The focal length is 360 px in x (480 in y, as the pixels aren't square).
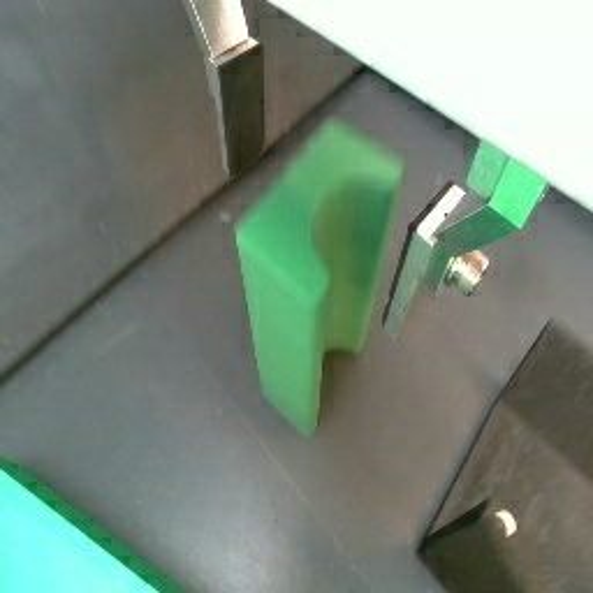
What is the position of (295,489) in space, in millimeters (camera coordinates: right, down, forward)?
(3, 73, 185)

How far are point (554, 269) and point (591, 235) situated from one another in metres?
0.040

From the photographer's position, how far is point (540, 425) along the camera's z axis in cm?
18.5

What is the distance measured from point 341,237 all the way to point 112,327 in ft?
0.515

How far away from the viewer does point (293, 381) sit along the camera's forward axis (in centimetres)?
16.2

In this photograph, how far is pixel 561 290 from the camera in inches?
9.09

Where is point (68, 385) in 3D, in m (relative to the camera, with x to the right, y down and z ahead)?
(-0.131, 0.038, 0.212)

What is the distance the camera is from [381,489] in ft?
0.604

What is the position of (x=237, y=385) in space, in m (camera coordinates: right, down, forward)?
(-0.030, 0.038, 0.210)

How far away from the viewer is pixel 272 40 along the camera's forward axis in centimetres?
28.0

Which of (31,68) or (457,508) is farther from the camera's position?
(31,68)

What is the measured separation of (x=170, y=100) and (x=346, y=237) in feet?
0.527

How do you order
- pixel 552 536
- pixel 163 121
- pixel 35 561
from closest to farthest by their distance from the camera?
pixel 35 561 < pixel 552 536 < pixel 163 121

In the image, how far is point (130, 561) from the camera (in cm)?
14.5

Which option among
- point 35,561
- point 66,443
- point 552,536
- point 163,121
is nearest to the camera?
point 35,561

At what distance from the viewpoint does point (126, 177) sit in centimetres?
23.4

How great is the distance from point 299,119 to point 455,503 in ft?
0.769

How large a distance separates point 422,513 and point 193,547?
0.113 metres

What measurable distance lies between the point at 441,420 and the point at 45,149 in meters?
0.255

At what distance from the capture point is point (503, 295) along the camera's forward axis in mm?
231

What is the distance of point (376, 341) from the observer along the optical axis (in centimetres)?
21.9

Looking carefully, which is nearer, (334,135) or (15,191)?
(334,135)

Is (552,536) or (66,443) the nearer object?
(552,536)
